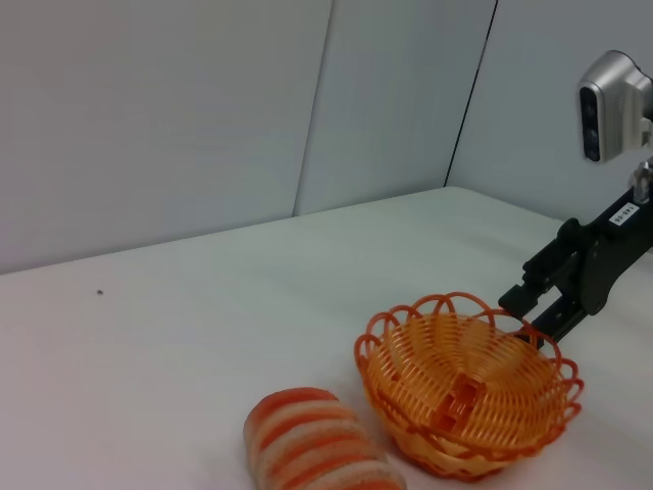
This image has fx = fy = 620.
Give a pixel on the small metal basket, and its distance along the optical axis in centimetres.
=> There isn't a small metal basket in this view.
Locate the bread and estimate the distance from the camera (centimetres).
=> (317,449), 27.9 centimeters
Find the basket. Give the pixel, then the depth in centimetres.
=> (464,383), 40.6 centimeters
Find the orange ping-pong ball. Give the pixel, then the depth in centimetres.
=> I can't answer that: there isn't an orange ping-pong ball in the photo.
